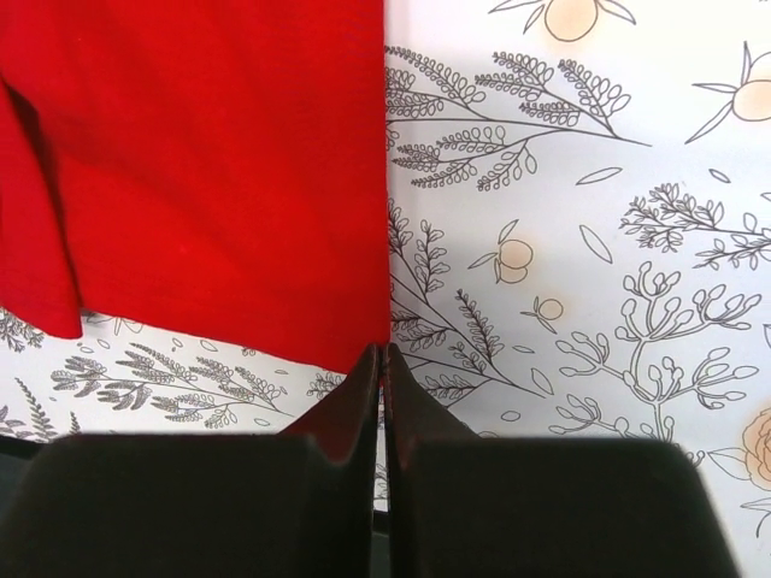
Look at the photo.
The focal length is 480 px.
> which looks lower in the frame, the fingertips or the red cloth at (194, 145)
the fingertips
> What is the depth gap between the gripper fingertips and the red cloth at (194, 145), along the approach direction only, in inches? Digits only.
1.5
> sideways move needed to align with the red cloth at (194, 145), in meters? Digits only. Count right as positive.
-0.054
